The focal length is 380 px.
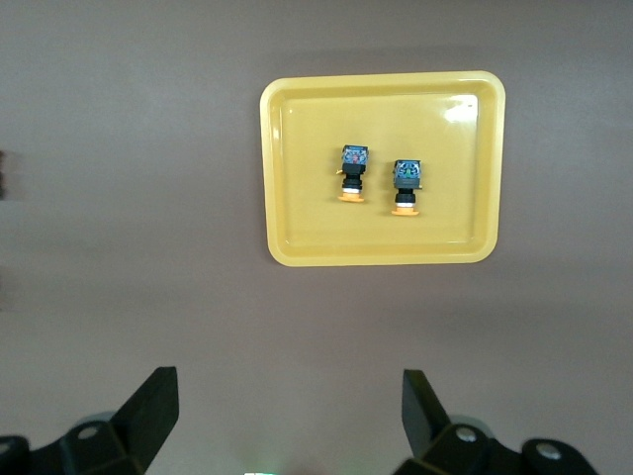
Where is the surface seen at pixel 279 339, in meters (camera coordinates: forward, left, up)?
(0.621, 0.064, -0.164)

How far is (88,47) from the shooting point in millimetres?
544

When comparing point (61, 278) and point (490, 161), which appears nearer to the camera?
point (490, 161)

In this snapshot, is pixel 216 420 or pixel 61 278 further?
pixel 216 420

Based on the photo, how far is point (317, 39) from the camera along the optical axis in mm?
530

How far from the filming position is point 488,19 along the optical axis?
0.516m

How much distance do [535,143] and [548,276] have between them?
0.661 feet

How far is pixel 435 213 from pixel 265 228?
258mm

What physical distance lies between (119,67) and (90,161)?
0.478 ft

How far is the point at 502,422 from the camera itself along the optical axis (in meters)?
0.632

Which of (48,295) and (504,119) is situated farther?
(48,295)

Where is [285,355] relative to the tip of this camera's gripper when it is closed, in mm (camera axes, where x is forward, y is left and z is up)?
(463, 44, -131)

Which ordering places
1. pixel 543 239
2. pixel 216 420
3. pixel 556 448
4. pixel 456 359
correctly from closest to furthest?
pixel 556 448
pixel 543 239
pixel 456 359
pixel 216 420

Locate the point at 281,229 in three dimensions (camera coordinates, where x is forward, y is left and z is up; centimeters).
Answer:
(57.5, 5.6, 1.5)

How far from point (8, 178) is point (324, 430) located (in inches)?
25.60

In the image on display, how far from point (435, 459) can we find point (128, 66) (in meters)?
0.624

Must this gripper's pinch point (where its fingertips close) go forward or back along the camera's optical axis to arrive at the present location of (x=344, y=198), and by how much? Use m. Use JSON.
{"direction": "forward", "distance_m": 0.383}

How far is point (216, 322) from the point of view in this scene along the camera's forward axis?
0.620m

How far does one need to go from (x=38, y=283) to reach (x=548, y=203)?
81.0 cm

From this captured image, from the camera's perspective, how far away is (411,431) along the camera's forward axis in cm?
13.2

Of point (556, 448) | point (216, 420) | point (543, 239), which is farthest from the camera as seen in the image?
point (216, 420)

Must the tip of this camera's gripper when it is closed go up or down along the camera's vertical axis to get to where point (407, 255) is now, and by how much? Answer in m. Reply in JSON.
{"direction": "up", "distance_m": 0.035}

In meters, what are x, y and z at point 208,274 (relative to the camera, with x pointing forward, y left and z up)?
(0.605, 0.175, -0.056)

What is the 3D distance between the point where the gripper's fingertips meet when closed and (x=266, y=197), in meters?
0.412

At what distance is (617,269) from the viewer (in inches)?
22.65

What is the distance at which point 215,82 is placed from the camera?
1.794 feet

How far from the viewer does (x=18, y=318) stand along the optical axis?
24.91 inches
